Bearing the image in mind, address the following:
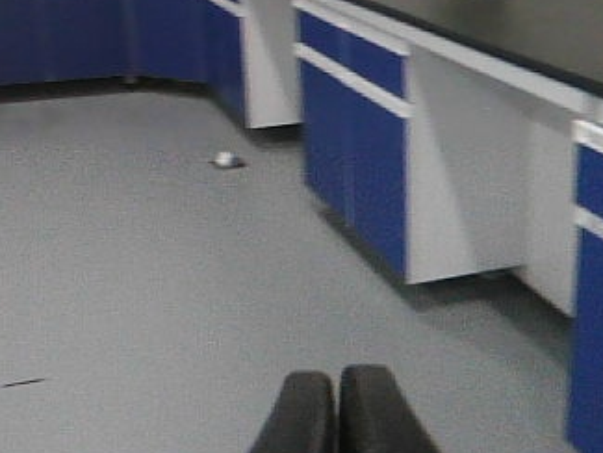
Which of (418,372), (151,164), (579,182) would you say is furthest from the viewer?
(151,164)

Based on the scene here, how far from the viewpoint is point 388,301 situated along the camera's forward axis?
235.0 cm

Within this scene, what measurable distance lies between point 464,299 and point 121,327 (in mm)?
868

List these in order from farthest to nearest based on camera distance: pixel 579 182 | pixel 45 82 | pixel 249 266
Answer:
pixel 45 82 → pixel 249 266 → pixel 579 182

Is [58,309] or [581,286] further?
[58,309]

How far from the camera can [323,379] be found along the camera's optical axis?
0.380 feet

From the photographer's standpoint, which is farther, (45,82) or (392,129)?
(45,82)

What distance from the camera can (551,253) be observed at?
2.124m

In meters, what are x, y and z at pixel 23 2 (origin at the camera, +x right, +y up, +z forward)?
(-1.250, 1.009, 4.151)

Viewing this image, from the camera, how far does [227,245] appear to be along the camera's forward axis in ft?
8.864

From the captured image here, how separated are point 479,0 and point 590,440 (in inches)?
38.08

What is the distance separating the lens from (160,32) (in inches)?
167.38

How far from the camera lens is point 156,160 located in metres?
3.432

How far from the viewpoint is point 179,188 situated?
314.9cm

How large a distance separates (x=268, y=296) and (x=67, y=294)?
52.9cm

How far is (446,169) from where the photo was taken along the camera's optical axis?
2.184 metres

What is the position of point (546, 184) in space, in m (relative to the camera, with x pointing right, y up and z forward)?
(0.574, 0.098, 2.118)

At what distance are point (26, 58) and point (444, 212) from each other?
2684 millimetres

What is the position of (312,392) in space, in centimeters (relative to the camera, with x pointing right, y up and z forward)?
(0.1, -2.0, 10.9)

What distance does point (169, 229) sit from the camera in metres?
2.817

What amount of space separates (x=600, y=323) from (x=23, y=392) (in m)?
1.233

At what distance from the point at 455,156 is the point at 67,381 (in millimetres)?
1008

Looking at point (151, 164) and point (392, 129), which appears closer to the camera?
point (392, 129)
